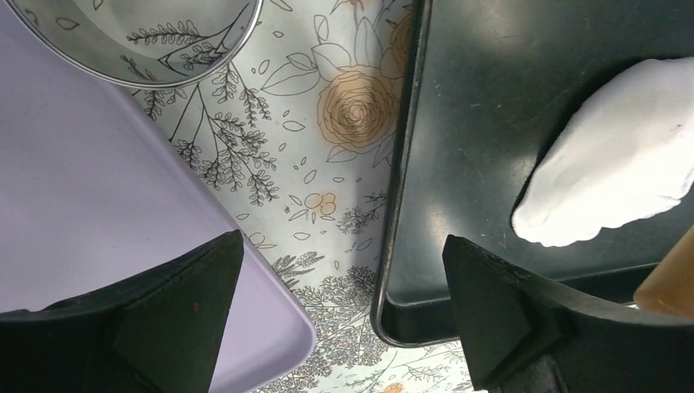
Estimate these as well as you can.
Looking at a transparency of this image from the side where it reads correctly, is the wooden rolling pin located at (664, 295) to the left or right?
[A] left [B] right
[B]
To push the wooden rolling pin located at (664, 295) toward the gripper, which side of it should your hand go on, right or left, as seen from the camera?
[A] left [B] right
[B]
